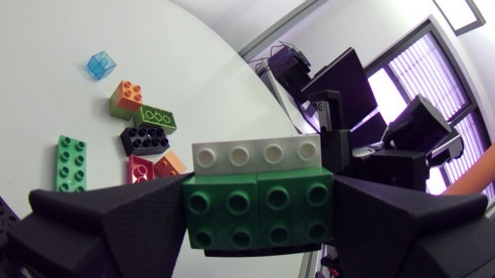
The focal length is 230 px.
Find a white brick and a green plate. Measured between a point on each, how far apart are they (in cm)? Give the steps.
White brick: at (259, 153), depth ≈ 11.2 cm
Green plate: at (72, 163), depth ≈ 15.7 cm
Difference in the image plane ≈ 17.3 cm
Depth difference = 15.7 − 11.2 = 4.5 cm
Straight-line distance = √(difference in the image plane² + depth difference²) = √(17.3² + 4.5²) = 17.9 cm
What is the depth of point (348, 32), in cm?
210.3
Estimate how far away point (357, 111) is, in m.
1.630
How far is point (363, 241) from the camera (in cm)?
6.7
